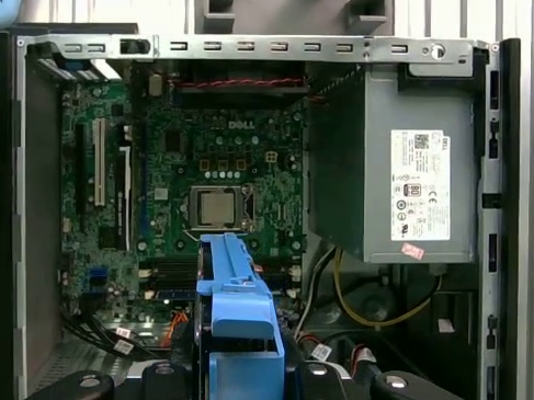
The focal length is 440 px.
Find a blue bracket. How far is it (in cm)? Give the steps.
Location: (246, 380)
Edge pixels: (210, 334), (277, 327)
Apparent size = √((277 - 210)² + (334 - 327)²) = 67 px
True size ≈ 1.9 cm
Distance = focal length · true size / apparent size = 440 · 1.9 / 67 = 12.5 cm
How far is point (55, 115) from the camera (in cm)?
42.2
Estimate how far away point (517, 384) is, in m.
0.290
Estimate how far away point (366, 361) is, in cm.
38.3
